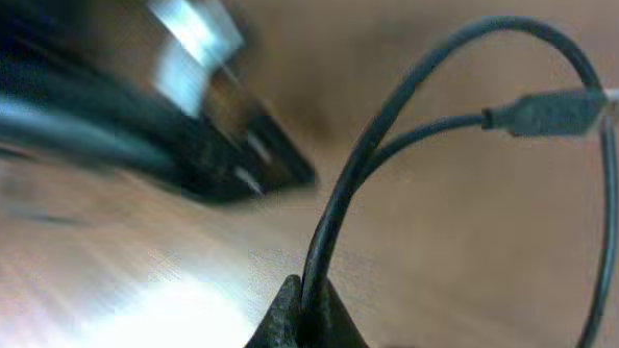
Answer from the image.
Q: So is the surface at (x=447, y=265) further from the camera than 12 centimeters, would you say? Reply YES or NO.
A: YES
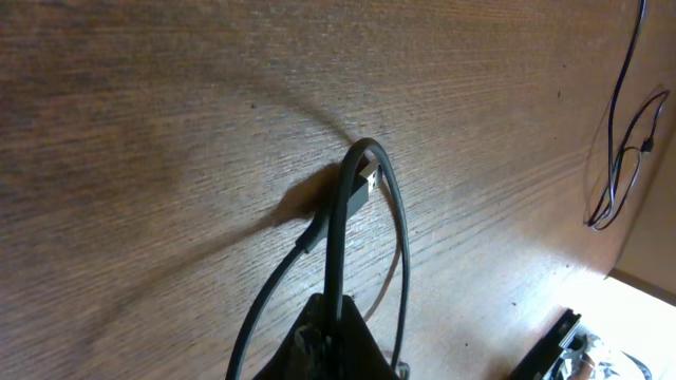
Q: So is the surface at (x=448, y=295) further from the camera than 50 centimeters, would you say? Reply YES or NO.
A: NO
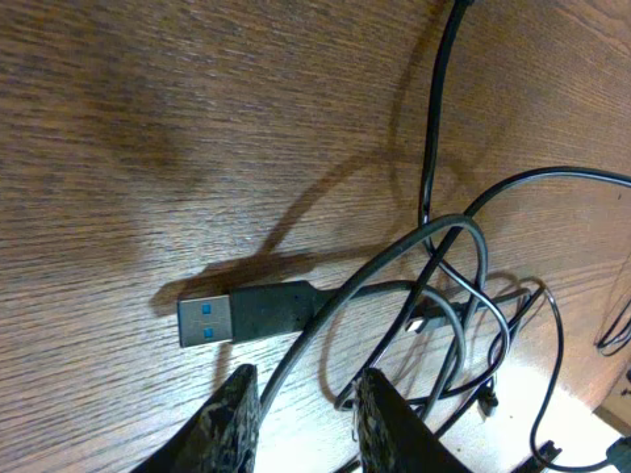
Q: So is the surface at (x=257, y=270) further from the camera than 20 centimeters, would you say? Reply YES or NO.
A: NO
